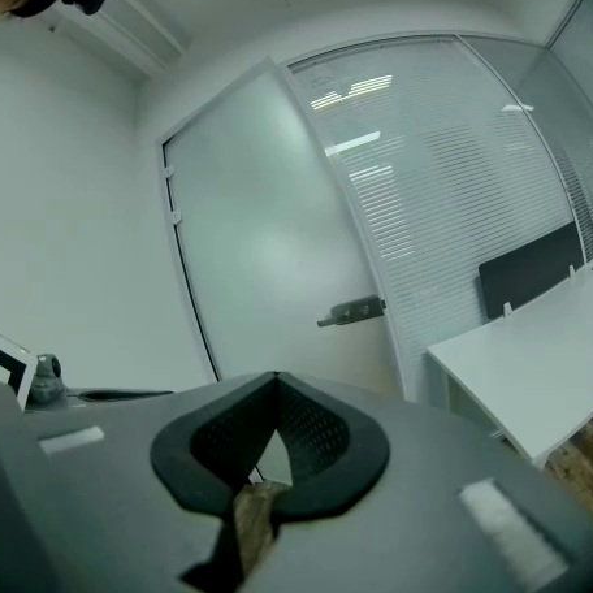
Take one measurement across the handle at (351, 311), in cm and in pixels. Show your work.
Real size ≈ 26.6 cm
Edges: (319, 320), (384, 303)
Size in the image = √((384 - 319)² + (320 - 303)²) = 67 px
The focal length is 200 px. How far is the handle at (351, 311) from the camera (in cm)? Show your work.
Distance = focal length · real size / size in the image = 200 · 26.6 / 67 = 79.4 cm
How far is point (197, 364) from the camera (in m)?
0.95
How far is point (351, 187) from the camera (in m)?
0.72
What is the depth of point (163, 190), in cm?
101.6
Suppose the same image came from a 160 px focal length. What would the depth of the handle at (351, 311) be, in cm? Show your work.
Distance = focal length · real size / size in the image = 160 · 26.6 / 67 = 63.5 cm
